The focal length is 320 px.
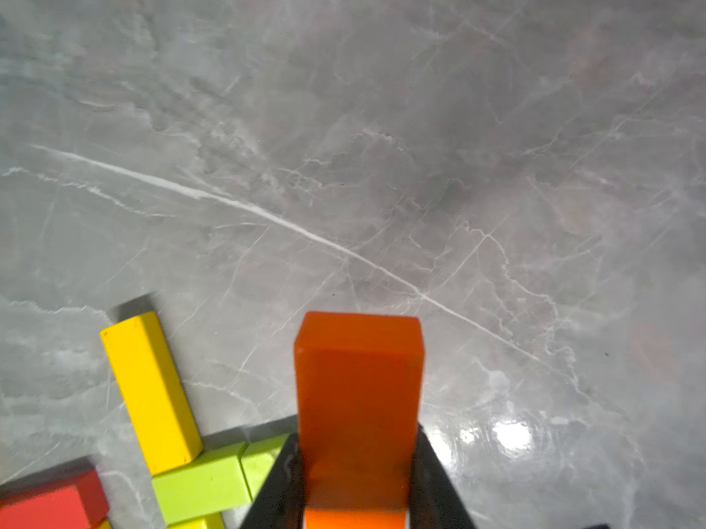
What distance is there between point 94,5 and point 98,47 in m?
0.03

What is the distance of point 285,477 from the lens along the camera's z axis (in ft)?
0.24

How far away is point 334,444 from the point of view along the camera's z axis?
0.08 m

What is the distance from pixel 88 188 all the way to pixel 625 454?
0.36 meters

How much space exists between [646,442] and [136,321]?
30.7 cm

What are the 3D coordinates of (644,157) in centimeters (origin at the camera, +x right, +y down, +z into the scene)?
(16.0, -5.5, 18.5)

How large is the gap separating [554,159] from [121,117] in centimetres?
26.8

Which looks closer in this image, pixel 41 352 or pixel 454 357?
pixel 454 357

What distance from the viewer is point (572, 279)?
7.46 inches

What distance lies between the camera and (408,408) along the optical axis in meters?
0.07

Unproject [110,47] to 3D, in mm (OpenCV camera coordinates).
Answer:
(-158, -131, 206)

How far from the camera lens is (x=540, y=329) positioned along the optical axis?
19.2 centimetres

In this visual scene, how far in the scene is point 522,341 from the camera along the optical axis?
0.633 ft

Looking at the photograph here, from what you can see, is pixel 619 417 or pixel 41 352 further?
pixel 41 352

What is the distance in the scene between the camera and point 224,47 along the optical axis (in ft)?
0.66

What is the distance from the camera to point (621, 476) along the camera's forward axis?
19.1 cm
